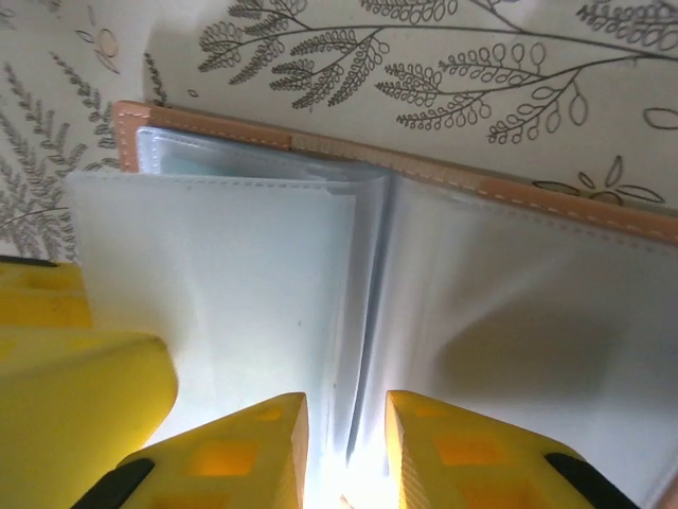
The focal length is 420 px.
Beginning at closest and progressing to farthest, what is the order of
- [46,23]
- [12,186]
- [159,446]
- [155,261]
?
1. [159,446]
2. [155,261]
3. [46,23]
4. [12,186]

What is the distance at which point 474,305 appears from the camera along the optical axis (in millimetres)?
85

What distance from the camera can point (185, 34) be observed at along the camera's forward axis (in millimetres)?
102

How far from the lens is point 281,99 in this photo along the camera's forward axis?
9.6 centimetres

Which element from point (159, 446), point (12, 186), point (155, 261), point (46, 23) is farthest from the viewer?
point (12, 186)

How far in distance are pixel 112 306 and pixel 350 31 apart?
0.08 metres

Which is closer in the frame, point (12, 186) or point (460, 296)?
point (460, 296)

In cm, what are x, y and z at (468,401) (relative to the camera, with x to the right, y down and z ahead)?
(2.9, 3.3, 9.3)

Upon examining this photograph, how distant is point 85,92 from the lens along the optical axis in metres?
0.13

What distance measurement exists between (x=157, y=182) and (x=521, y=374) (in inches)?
3.38

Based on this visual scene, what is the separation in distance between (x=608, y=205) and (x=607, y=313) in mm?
19

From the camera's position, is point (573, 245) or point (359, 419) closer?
point (573, 245)

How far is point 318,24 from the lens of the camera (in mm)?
86

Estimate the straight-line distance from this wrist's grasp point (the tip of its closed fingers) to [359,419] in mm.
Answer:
21

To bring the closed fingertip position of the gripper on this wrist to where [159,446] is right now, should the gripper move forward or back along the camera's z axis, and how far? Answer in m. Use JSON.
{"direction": "back", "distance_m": 0.026}

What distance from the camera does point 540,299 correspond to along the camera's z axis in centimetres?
7.8

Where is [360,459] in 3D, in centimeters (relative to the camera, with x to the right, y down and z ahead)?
(0.5, 5.9, 11.8)

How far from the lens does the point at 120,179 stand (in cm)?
8.7

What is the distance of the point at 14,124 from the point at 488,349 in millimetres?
180

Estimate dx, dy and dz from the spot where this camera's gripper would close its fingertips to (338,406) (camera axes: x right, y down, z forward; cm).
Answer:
(-0.2, 0.5, 1.6)

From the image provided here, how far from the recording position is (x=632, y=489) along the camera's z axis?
78mm

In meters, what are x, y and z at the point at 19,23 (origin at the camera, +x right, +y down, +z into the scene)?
(-0.103, -0.074, 0.131)

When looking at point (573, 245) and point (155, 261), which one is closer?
point (573, 245)

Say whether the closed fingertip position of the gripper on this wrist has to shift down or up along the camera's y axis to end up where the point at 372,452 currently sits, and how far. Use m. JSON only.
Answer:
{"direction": "down", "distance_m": 0.019}

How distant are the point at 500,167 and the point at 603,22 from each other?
2.7 cm

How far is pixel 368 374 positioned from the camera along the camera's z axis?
0.349ft

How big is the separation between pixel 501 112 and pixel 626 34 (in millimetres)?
21
